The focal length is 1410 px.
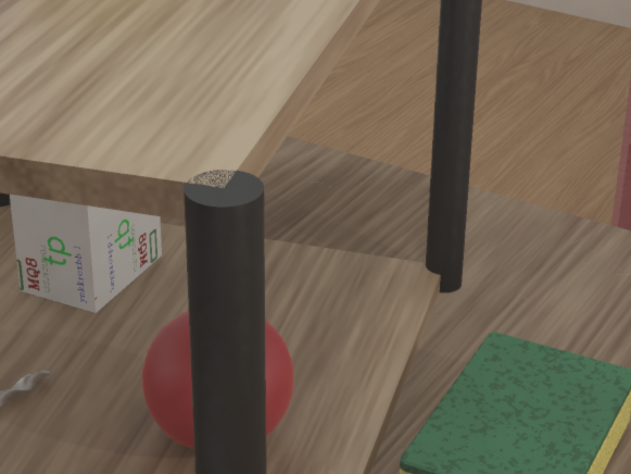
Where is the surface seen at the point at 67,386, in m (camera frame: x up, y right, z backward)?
(-0.071, -0.118, -0.670)

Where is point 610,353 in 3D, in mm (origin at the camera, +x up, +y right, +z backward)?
(-59, 151, -718)

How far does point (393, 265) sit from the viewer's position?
2.524 ft

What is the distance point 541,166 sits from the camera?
8.286ft

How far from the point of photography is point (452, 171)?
730 mm

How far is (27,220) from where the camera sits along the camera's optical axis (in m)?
0.715

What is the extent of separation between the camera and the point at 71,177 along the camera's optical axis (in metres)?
0.370

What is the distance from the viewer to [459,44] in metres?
0.695

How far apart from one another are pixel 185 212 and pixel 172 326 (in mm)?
259

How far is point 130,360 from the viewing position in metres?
0.689

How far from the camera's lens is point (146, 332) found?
71.1 centimetres

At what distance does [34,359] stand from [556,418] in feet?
0.833

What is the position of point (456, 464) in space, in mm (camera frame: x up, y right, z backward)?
(-96, 59, -594)

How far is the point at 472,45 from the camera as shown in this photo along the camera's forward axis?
2.288ft

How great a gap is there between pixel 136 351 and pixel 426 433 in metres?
0.163

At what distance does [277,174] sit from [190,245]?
528 millimetres
